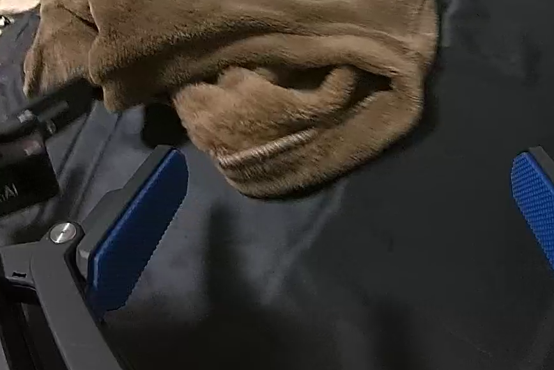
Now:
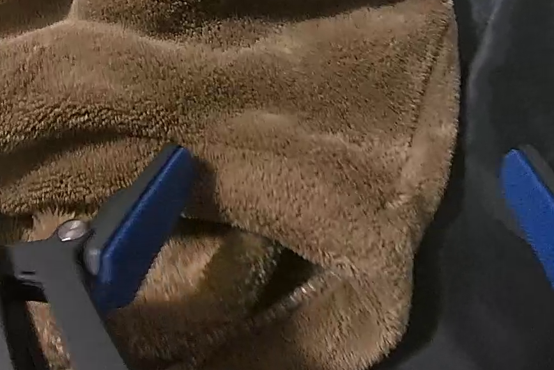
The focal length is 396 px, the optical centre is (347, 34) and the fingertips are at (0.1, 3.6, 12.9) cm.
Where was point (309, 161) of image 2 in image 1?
[369, 37]
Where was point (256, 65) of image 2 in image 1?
[336, 5]
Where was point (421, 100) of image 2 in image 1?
[417, 21]
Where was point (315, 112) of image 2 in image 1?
[367, 23]
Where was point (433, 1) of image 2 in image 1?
out of view
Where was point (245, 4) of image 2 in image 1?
out of view
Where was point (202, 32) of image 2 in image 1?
out of view
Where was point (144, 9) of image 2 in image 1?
out of view
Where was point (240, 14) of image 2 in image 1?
out of view
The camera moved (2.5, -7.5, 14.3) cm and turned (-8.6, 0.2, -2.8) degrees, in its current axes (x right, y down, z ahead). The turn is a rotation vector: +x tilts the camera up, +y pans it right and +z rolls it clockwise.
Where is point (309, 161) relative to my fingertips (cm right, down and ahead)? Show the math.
Match in image 1: (369, 37)
Lens distortion: small
With the camera's turn undone = (369, 37) rotated by (8.6, -0.2, 2.8) degrees = (369, -22)
Disparity in y = -22 - 161 = -183 px
Pixels from centre = -22 - 34 = -56 px
Depth = (focal length * move down - pixels from centre * move ahead) / disparity = (396 * (-7.5) - (-56) * 14.3) / (-183) = (-2970 - (-800.8)) / (-183) = -2169.2 / (-183) = 11.9 cm
Right of the camera = (x - centre x) * depth / focal length = (309 - 347) * 11.9 / 396 = -1.1 cm
Down from the camera = (y - centre y) * depth / focal length = (161 - 34) * 11.9 / 396 = 3.8 cm
Offset = (right, down, depth) - fingertips = (-1.1, 3.8, 11.9) - (0.1, 3.6, 12.9) = (-1.2, 0.2, -1.0) cm
Between the fingers? yes
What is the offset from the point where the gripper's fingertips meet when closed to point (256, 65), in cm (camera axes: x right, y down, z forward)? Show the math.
Match in image 1: (336, 5)
Lens distortion: small
With the camera's turn undone = (336, 5) rotated by (8.6, -0.2, 2.8) degrees = (337, -56)
Disparity in y = -56 - 65 = -121 px
Pixels from centre = -56 - 34 = -90 px
Depth = (focal length * move down - pixels from centre * move ahead) / disparity = (396 * (-7.5) - (-90) * 14.3) / (-121) = (-2970 - (-1287)) / (-121) = -1683 / (-121) = 13.9 cm
Right of the camera = (x - centre x) * depth / focal length = (256 - 347) * 13.9 / 396 = -3.2 cm
Down from the camera = (y - centre y) * depth / focal length = (65 - 34) * 13.9 / 396 = 1.1 cm
Offset = (right, down, depth) - fingertips = (-3.2, 1.1, 13.9) - (0.1, 3.6, 12.9) = (-3.3, -2.5, 1.0) cm
Between the fingers? no
